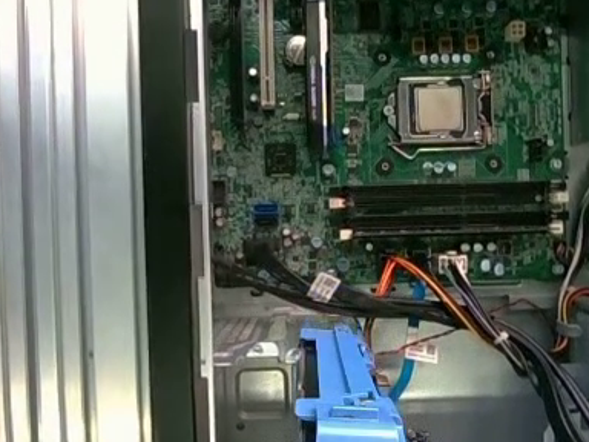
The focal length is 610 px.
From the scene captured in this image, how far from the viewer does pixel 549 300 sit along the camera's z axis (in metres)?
0.419

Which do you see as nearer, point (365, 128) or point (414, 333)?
point (414, 333)

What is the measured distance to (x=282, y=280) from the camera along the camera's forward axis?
1.176 feet

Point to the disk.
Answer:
(350, 419)

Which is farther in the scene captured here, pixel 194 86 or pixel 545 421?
pixel 545 421

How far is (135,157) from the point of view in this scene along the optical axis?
0.437m

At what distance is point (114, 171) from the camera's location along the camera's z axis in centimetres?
43.8

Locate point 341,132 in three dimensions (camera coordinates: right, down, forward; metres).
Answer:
(0.032, -0.060, 0.416)

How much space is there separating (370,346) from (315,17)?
0.657ft

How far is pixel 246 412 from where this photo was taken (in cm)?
42.9

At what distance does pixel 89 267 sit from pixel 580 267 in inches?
13.46

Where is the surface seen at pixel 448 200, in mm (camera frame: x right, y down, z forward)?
(104, -14, 408)

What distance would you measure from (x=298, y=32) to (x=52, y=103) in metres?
0.182

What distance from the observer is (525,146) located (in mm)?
415

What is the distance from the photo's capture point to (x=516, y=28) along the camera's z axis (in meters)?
0.406

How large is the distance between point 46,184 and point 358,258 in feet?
0.748

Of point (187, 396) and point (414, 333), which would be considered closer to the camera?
point (187, 396)

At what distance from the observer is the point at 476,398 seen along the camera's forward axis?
0.432 metres
